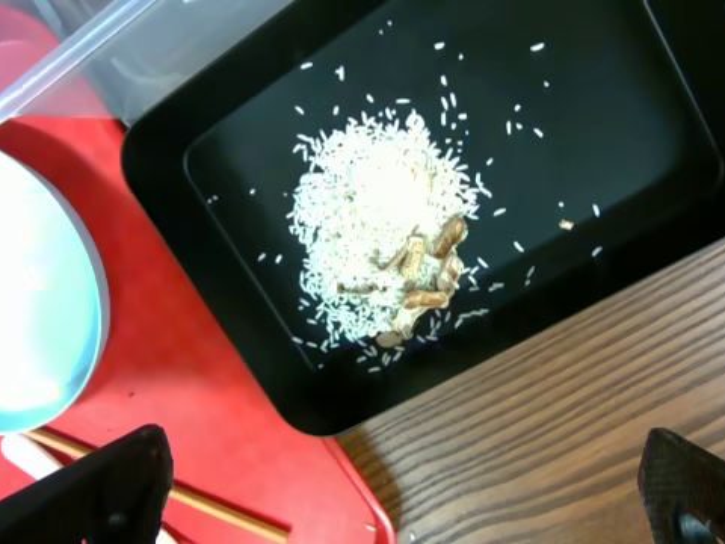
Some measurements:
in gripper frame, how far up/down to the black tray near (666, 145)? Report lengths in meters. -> up: 0.027 metres
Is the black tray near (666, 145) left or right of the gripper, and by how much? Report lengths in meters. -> right: 0.130 metres
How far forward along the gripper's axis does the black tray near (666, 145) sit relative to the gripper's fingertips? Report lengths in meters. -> 0.177 metres
